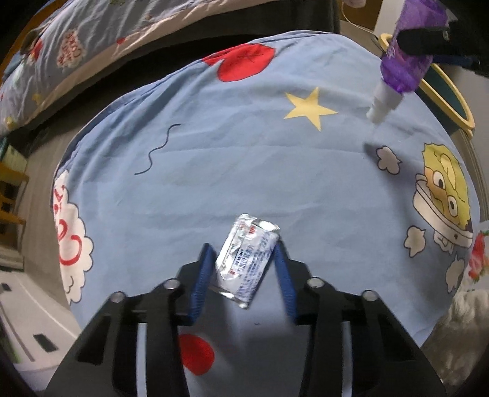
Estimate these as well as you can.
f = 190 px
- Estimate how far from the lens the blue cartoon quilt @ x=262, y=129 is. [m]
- The camera is 0.151 m from the blue cartoon quilt @ x=262, y=129.
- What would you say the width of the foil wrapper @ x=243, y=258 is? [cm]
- Best guess: 3.1 cm.
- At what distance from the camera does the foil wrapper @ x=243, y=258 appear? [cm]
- The camera is 11.5 cm from the foil wrapper @ x=243, y=258.
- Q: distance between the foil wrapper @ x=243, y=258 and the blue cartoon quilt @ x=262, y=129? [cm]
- Looks like 10.5 cm.
